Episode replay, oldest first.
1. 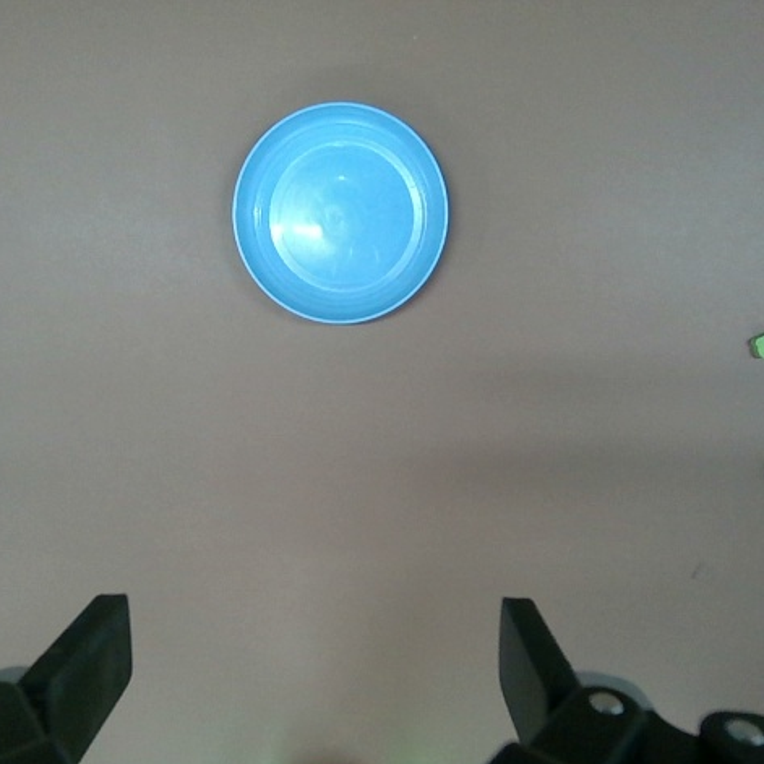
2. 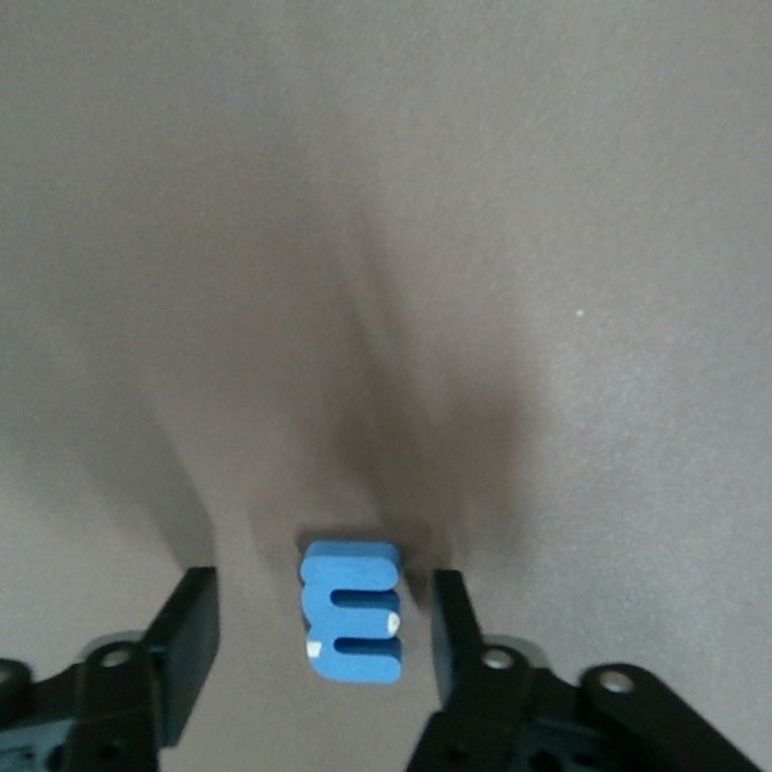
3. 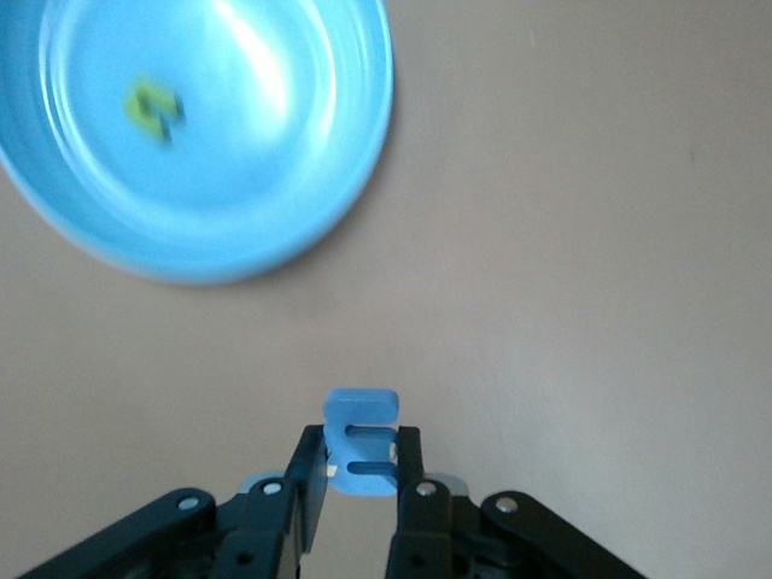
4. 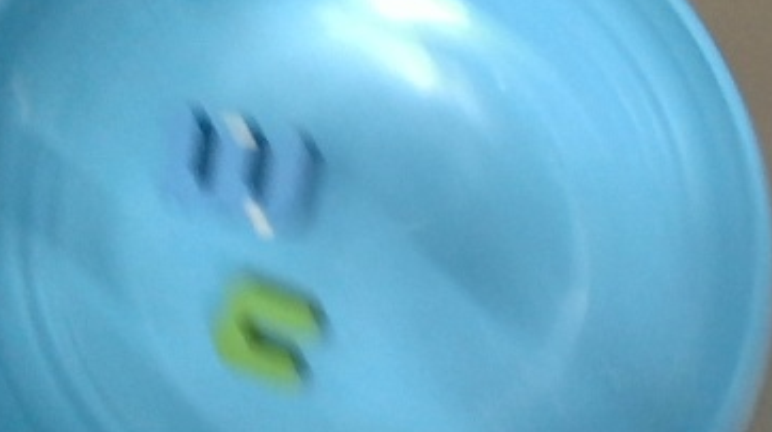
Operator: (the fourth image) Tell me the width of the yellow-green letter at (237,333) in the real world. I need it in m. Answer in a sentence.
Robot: My estimate is 0.023 m.
